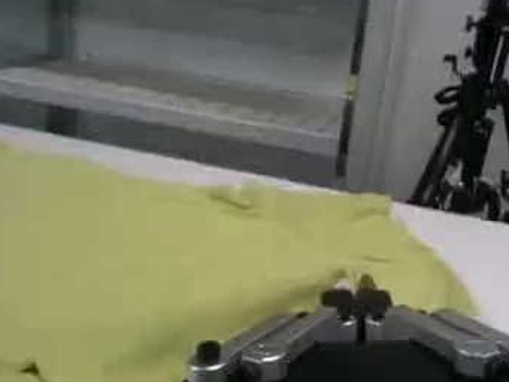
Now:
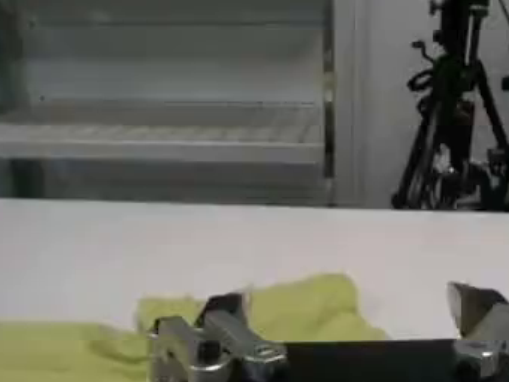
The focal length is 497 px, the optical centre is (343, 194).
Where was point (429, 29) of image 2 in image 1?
[462, 44]
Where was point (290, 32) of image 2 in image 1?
[331, 28]
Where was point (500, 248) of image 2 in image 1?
[478, 249]
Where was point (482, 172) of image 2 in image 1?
[493, 192]
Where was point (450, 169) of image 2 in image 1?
[459, 183]
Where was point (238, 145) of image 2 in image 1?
[260, 125]
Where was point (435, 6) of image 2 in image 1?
[471, 23]
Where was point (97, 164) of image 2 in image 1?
[128, 126]
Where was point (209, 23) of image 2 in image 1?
[256, 8]
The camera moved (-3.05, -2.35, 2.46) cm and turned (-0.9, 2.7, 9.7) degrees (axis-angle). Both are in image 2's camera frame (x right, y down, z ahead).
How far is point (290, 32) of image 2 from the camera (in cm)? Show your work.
Same point in image 1: (331, 28)
Lens distortion: small
Corrected for the turn = (331, 28) rotated by (0.9, -2.7, -9.7) degrees = (279, 25)
Shift in x = 279 - 290 = -11 px
Pixels from centre = 279 - 343 = -64 px
Depth = (focal length * move right - pixels from centre * move ahead) / shift = (497 * (-3.05) - (-64) * 2.46) / (-11) = (-1515.85 - (-157.44)) / (-11) = -1358.41 / (-11) = 123.5 cm
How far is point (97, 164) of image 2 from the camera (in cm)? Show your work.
Same point in image 1: (128, 126)
Lens distortion: small
Corrected for the turn = (128, 126) rotated by (0.9, -2.7, -9.7) degrees = (90, 157)
Shift in x = 90 - 97 = -7 px, too small to triangulate
Depth: about 137.6 cm
